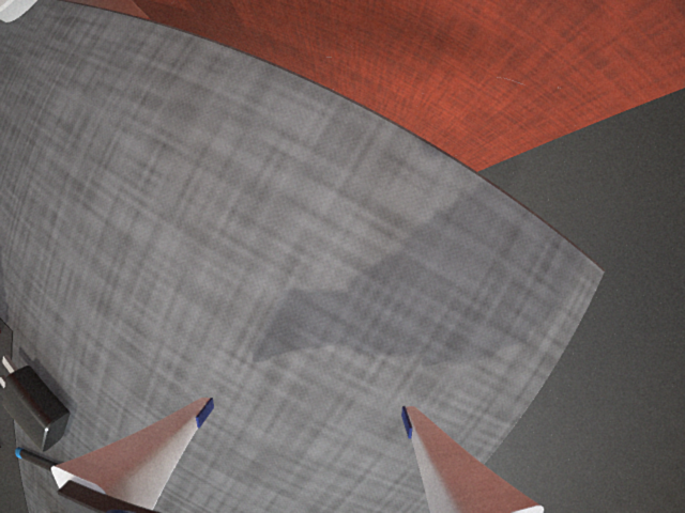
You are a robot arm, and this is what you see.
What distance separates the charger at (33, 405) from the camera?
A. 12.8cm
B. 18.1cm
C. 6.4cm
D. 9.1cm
A
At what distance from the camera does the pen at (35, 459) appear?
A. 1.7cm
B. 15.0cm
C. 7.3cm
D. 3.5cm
B
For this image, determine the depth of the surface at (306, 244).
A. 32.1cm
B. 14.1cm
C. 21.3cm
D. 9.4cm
B
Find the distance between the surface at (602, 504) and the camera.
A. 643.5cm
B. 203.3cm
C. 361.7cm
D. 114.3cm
D
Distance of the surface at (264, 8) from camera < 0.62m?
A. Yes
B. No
A
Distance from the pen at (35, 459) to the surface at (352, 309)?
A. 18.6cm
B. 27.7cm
B
